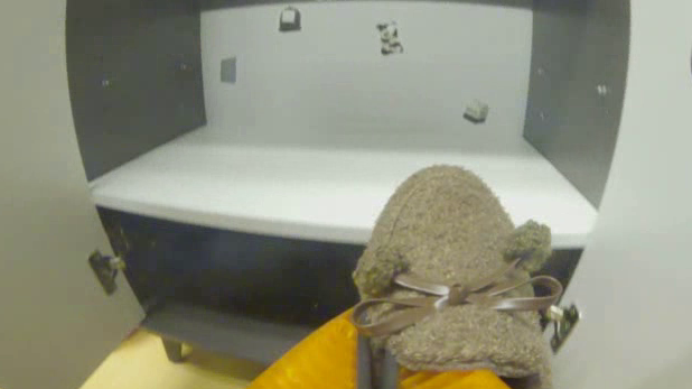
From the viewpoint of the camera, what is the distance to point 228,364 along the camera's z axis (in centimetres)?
44.1

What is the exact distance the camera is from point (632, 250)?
17.2 cm

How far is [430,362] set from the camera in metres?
0.10

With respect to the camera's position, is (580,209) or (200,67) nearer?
(580,209)

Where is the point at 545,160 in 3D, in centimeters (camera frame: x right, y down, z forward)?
(23.4, -4.1, 37.4)

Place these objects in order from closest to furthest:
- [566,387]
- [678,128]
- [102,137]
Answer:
[678,128]
[566,387]
[102,137]

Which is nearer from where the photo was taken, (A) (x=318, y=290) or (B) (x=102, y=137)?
(B) (x=102, y=137)

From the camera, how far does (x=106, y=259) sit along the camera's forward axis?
1.003 feet

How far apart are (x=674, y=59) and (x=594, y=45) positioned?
13.9 centimetres

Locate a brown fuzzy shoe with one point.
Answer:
(452, 258)

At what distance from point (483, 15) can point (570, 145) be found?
9.38 inches

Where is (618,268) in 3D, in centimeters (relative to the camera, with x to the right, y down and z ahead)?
(17.8, 6.2, 18.5)

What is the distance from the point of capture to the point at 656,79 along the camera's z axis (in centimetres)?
14.0

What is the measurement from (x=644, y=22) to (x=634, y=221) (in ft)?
0.47

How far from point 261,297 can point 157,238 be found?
0.495ft

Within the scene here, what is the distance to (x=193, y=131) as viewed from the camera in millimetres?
499

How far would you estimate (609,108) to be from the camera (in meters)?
0.22

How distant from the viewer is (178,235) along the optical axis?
43.5 centimetres
